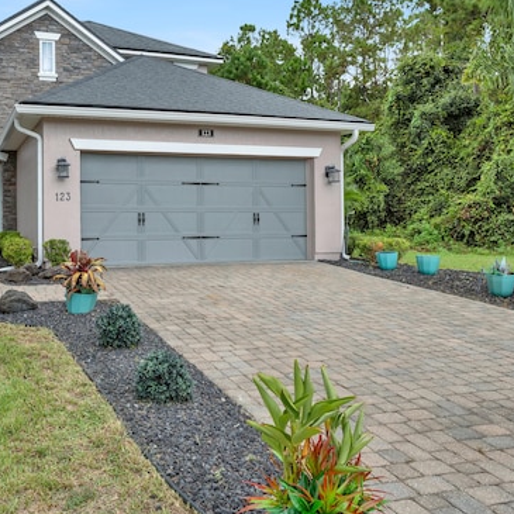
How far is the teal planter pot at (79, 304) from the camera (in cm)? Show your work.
Edges: (65, 303), (96, 303)
True span ~ 37.3 cm
Span in pixels = 96 - 65 = 31 px
Focal length ~ 540 px
Distance = focal length * true span / span in pixels = 540 * 37.3 / 31 = 649.7 cm
